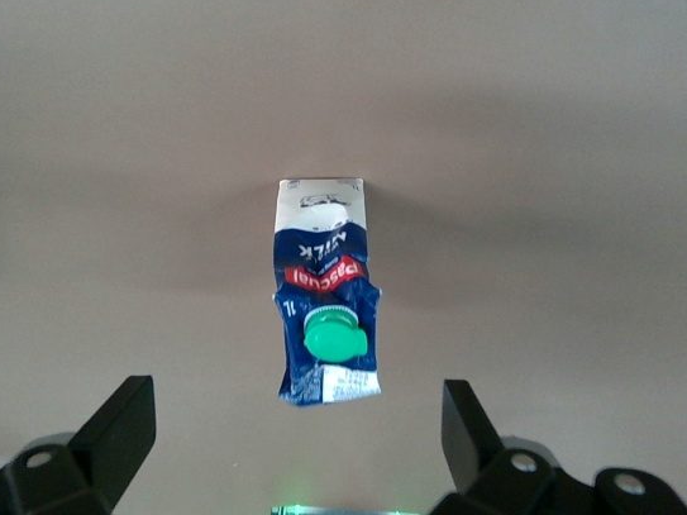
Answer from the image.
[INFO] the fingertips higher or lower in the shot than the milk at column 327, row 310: lower
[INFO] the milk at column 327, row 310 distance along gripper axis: 110 millimeters
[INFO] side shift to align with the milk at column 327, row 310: right 7 millimeters
